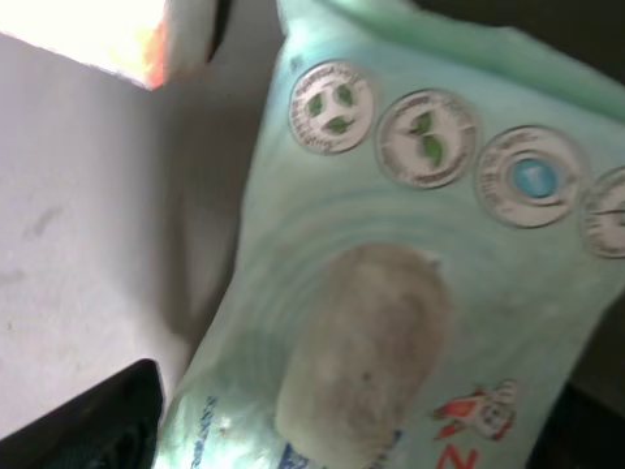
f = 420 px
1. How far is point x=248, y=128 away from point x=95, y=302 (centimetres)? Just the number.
6
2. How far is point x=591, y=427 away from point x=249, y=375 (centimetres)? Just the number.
6
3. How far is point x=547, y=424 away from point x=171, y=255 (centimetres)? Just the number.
9
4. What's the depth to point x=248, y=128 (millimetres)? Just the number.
94
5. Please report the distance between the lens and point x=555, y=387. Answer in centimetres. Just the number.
7
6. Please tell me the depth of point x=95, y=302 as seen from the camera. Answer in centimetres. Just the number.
11
